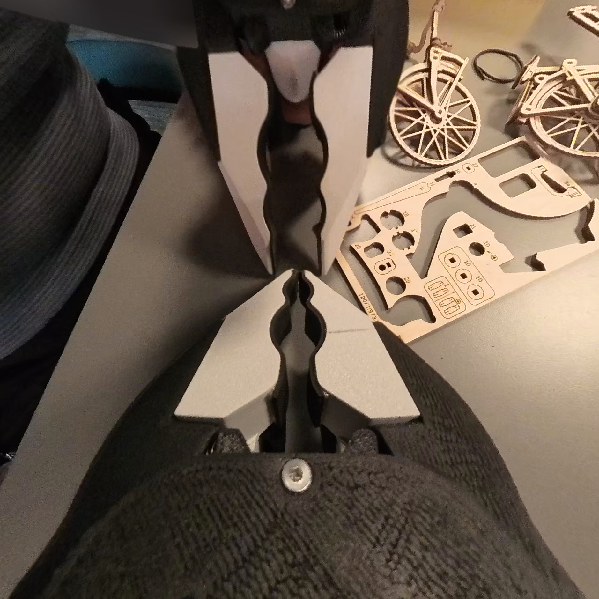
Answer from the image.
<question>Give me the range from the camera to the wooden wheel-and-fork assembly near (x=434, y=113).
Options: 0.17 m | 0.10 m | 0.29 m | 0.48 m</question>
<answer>0.17 m</answer>
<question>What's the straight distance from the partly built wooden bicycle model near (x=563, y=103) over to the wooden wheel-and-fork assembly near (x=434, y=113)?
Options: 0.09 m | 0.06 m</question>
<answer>0.09 m</answer>
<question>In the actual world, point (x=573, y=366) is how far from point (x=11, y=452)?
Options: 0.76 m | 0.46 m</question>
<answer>0.46 m</answer>
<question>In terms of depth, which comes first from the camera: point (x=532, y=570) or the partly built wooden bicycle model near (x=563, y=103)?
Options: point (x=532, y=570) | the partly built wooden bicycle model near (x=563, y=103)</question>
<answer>point (x=532, y=570)</answer>
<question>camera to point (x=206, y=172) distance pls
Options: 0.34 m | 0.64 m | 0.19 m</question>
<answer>0.19 m</answer>
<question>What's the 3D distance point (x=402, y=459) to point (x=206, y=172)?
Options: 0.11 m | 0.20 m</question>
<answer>0.20 m</answer>
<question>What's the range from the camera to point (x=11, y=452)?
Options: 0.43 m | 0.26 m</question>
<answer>0.26 m</answer>
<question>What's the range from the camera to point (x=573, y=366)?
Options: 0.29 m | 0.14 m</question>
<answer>0.14 m</answer>
